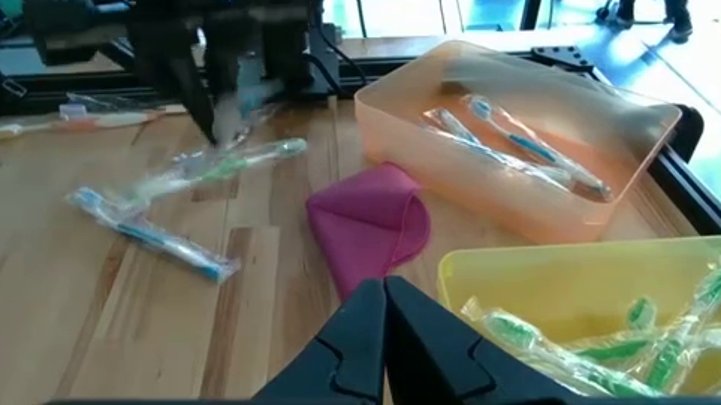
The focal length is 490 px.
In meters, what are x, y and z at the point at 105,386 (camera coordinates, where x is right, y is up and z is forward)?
(-0.170, -0.123, 0.312)

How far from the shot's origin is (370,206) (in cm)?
41.6

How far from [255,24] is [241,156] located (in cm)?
20.2

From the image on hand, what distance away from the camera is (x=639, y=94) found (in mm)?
486

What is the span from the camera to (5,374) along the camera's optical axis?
1.043 feet

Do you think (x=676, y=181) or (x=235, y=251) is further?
(x=676, y=181)

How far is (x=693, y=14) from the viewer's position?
327.4cm

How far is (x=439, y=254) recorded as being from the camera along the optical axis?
15.93 inches

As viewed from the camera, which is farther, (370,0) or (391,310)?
(370,0)

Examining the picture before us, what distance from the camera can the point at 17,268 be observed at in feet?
1.284

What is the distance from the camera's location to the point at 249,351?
333 mm

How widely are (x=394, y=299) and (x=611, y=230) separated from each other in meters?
0.400

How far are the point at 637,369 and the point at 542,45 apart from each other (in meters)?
0.517

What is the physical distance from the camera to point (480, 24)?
3.031m

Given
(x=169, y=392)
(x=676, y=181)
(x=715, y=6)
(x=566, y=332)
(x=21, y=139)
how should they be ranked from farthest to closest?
(x=715, y=6), (x=21, y=139), (x=676, y=181), (x=566, y=332), (x=169, y=392)

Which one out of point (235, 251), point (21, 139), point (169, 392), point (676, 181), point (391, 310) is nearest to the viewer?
point (391, 310)

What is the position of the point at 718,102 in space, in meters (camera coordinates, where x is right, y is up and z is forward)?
(1.765, 0.494, 2.434)

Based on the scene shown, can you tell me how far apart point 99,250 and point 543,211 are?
375mm

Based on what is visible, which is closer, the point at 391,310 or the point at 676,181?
the point at 391,310

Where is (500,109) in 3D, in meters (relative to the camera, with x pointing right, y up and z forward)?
(0.158, 0.105, 0.555)

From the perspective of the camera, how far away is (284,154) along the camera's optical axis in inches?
20.24

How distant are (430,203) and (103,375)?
0.296m

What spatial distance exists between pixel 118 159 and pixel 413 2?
10.517 feet
